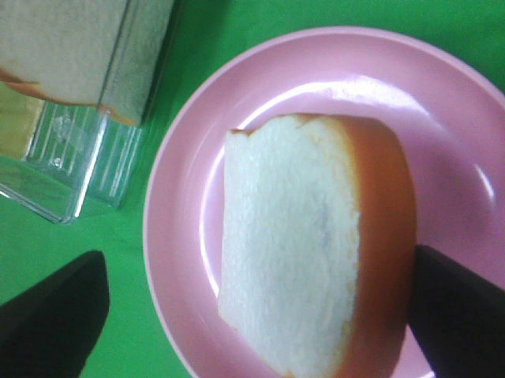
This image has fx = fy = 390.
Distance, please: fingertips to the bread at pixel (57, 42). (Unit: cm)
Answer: 15.0
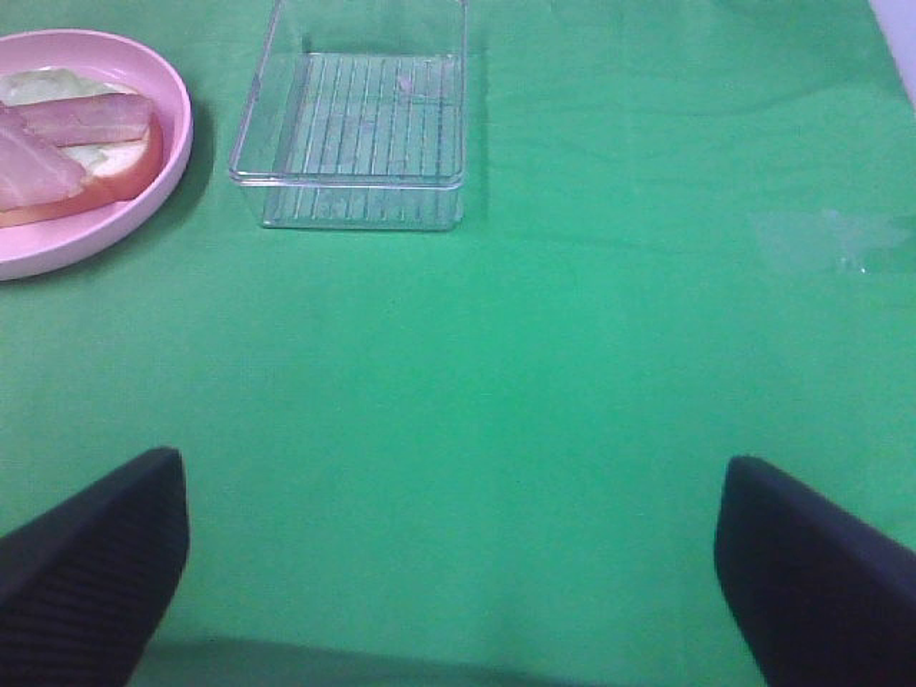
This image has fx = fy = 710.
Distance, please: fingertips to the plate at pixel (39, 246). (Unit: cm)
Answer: 38.7
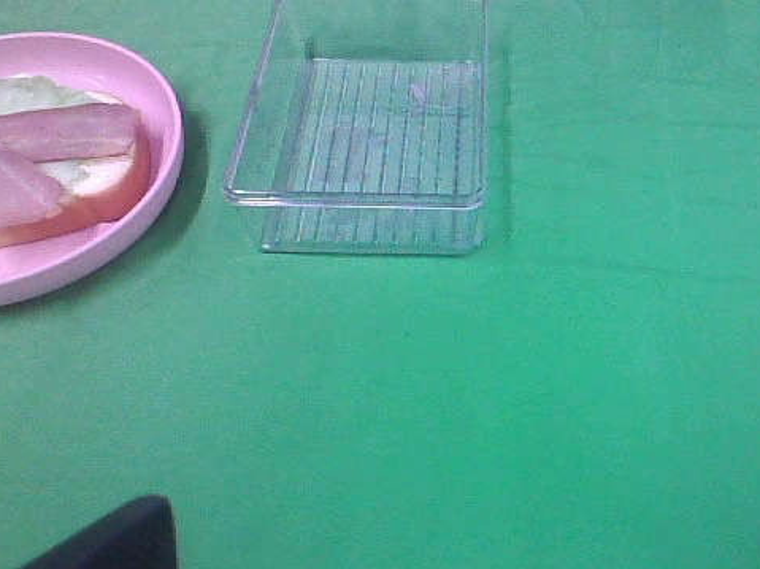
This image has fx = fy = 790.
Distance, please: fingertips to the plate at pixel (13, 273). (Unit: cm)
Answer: 38.7
